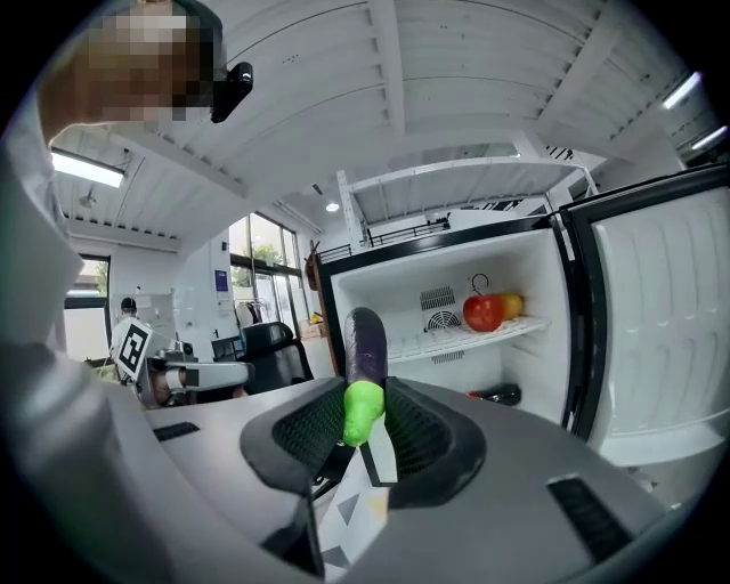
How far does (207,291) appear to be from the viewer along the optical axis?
8.425 ft

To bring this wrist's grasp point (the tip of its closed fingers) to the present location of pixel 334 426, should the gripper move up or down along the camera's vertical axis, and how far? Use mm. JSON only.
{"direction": "down", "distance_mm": 25}

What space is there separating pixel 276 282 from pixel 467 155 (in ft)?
22.605

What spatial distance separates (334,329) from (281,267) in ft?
18.859

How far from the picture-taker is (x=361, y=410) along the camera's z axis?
9.1 cm

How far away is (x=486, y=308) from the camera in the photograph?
27.1cm

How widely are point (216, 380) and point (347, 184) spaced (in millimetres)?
1067

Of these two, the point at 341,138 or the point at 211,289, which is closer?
the point at 341,138

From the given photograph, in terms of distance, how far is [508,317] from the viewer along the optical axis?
0.951ft

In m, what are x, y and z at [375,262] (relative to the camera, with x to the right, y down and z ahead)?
(0.016, -0.043, 0.250)

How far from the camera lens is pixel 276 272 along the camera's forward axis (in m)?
5.038

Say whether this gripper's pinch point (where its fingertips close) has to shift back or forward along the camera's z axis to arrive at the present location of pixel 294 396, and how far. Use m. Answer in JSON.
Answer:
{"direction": "back", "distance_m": 0.034}

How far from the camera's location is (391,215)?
1.371 meters

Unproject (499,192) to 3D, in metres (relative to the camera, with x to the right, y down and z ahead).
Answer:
(1.145, -0.857, 1.134)

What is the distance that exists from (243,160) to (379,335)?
7.360 ft

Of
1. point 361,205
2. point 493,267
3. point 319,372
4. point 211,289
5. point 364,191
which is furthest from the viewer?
point 319,372

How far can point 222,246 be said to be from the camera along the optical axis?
306.6cm

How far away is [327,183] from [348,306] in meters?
5.086

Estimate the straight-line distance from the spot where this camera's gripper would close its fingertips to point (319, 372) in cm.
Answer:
445.1

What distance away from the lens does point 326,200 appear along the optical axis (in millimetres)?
5045

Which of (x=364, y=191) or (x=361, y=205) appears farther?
(x=361, y=205)

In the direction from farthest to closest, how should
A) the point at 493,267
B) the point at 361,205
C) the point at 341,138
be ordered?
the point at 341,138
the point at 361,205
the point at 493,267

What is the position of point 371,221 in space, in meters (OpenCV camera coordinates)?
(0.052, -0.608, 1.426)

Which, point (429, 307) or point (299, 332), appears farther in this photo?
point (299, 332)

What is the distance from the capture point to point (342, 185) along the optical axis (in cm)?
91.3

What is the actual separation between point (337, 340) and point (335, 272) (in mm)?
107

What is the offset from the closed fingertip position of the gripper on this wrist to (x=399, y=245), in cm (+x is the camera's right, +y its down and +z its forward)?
(5.7, -12.0, 13.6)
